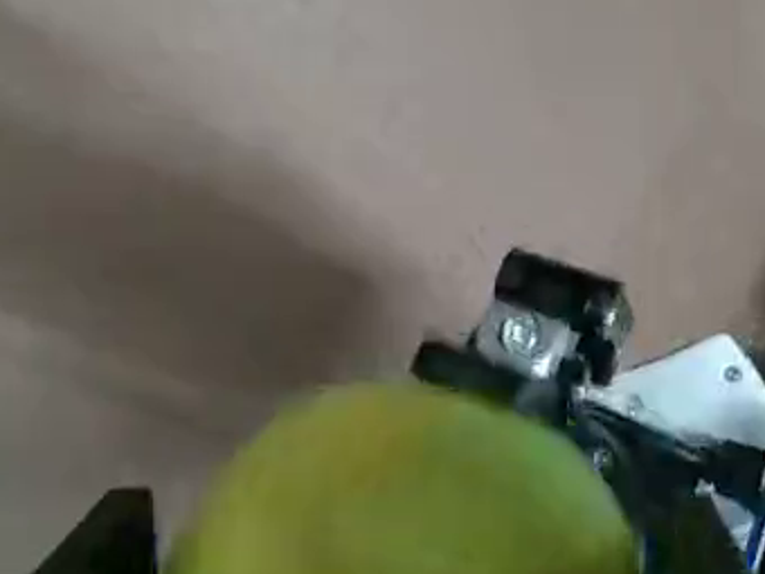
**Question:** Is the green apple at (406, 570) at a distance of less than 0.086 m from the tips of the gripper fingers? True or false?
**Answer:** True.

